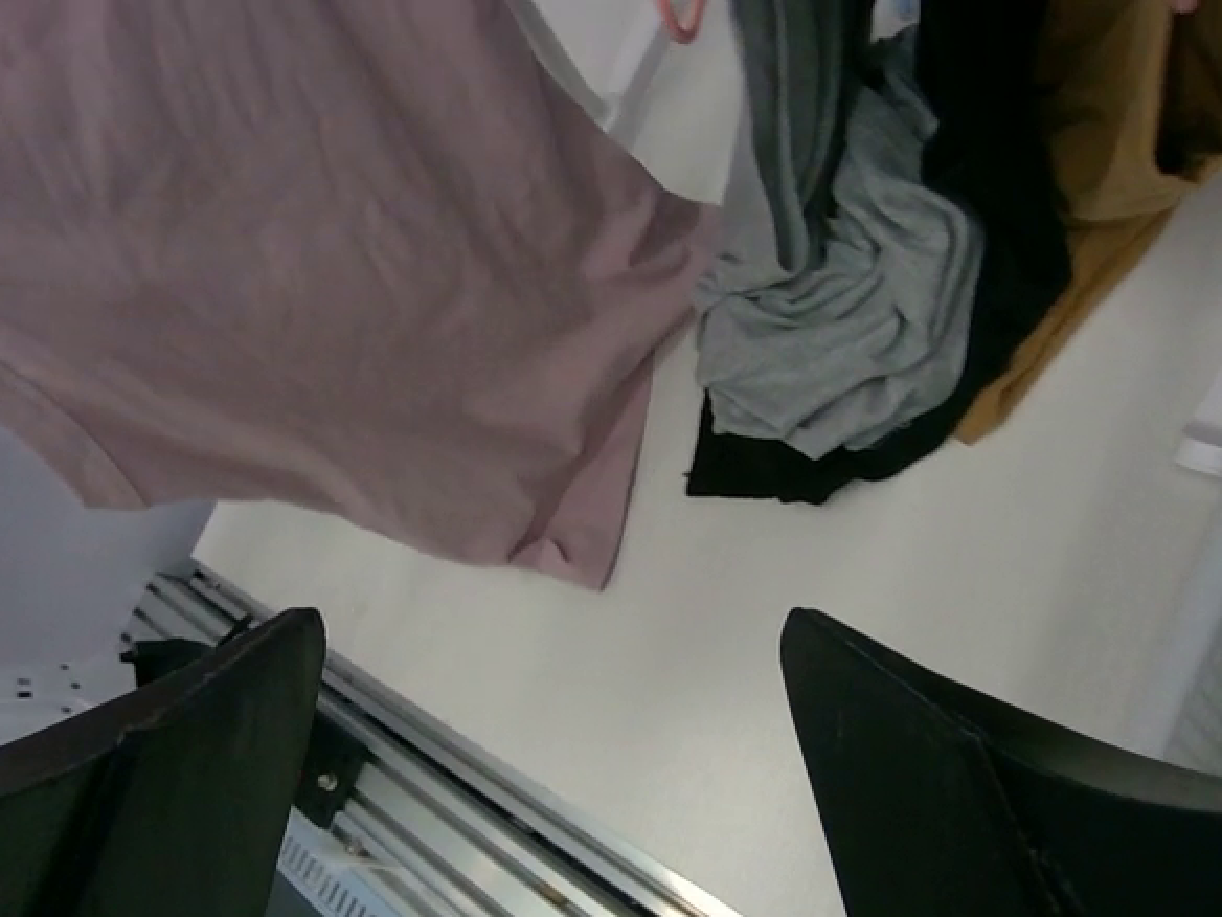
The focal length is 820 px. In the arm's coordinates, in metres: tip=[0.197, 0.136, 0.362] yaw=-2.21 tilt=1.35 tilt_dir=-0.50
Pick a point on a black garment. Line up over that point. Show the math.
Black garment: pixel (986, 162)
Where the gripper would land: (925, 792)
Error right in the image ≈ 0.102 m
Error up in the image ≈ 0.283 m
Image right, in the arm's axes = (cos(yaw), sin(yaw)) = (cos(-2.21), sin(-2.21)) = (-0.597, -0.803)
Image up, in the arm's axes = (-sin(yaw), cos(yaw)) = (0.803, -0.597)
Move = error right · image right + error up · image up = 0.102 · (-0.597, -0.803) + 0.283 · (0.803, -0.597) = (0.166, -0.251) m
Goal = tip + move = (0.197, 0.136) + (0.166, -0.251) = (0.363, -0.115) m
Distance to move = √(0.166² + (-0.251)²) = 0.301 m
Lined up to begin with (within 0.02 m)? 0.301 ≥ 0.02, so no
